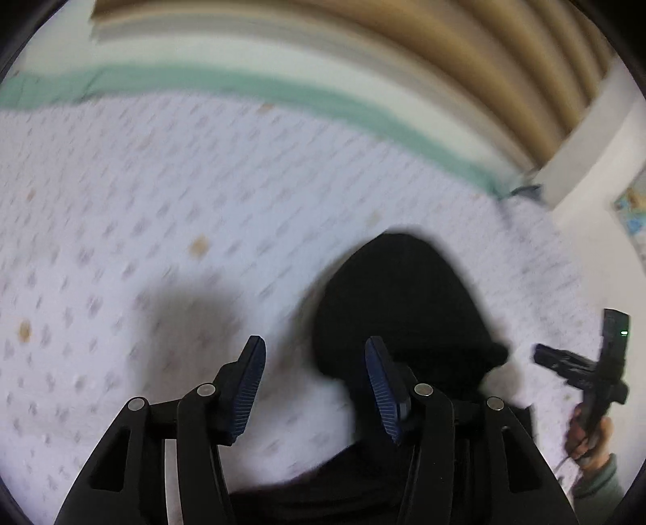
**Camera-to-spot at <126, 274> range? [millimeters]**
177 millimeters

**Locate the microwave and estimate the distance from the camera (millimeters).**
no microwave in this image

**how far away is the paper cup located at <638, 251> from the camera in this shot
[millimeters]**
not in the image

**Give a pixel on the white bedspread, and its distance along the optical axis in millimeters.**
<162, 202>, 220 millimeters

